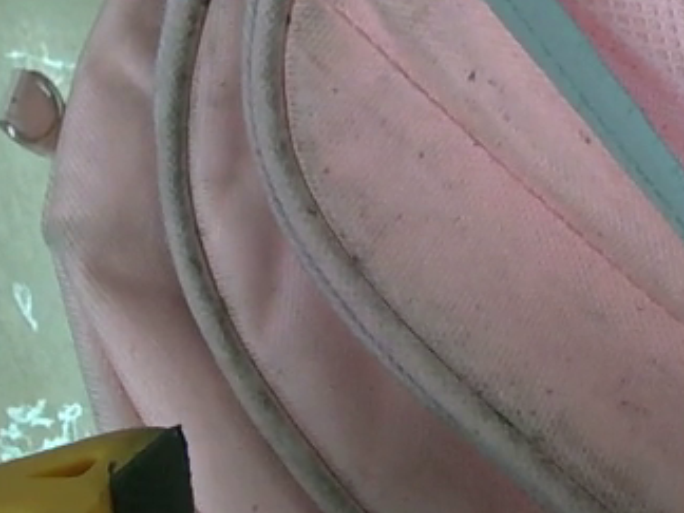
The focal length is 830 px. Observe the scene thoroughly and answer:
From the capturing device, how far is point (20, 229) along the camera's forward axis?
207 mm

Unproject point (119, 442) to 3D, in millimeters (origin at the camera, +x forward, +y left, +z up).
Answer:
(91, 23, -19)

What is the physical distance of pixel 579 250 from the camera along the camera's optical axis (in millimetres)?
120

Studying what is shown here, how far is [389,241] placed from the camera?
123 mm

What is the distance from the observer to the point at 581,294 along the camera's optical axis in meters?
0.119

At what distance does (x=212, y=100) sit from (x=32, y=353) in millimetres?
107

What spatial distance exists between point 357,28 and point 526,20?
0.081 feet

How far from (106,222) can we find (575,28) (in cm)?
7.8

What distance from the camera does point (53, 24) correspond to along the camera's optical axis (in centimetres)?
20.5

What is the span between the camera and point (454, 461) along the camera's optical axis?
0.129 meters

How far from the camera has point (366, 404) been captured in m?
0.132

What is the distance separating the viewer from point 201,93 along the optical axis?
127 mm

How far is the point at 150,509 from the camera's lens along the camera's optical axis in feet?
0.296

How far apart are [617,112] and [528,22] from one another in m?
0.018

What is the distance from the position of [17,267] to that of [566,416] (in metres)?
0.142

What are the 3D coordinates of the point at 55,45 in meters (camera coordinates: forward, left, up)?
(0.205, 0.069, 0.051)

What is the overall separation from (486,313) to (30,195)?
5.11 inches

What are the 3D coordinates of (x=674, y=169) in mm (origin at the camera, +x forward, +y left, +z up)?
(107, -45, 12)
